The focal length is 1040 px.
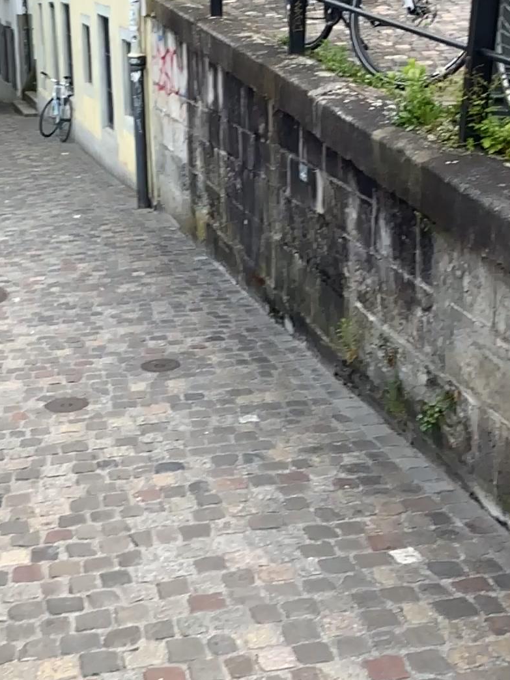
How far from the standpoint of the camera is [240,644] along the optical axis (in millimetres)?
2738

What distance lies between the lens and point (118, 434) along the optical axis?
4099mm

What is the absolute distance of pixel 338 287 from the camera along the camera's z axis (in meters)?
4.67

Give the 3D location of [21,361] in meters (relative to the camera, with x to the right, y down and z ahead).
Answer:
(-1.12, 0.10, 4.98)

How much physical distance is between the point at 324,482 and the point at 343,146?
52.3 inches

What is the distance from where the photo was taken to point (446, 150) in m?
3.51

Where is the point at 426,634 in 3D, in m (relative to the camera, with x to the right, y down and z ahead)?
(0.43, 0.74, 2.77)

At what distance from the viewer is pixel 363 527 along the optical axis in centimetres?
334

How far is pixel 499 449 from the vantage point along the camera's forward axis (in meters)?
3.32

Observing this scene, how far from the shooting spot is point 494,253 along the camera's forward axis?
10.2 ft

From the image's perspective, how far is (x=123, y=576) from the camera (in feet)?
10.1

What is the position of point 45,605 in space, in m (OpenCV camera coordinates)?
(-0.58, 0.72, 2.93)

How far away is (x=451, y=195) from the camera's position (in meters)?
3.28
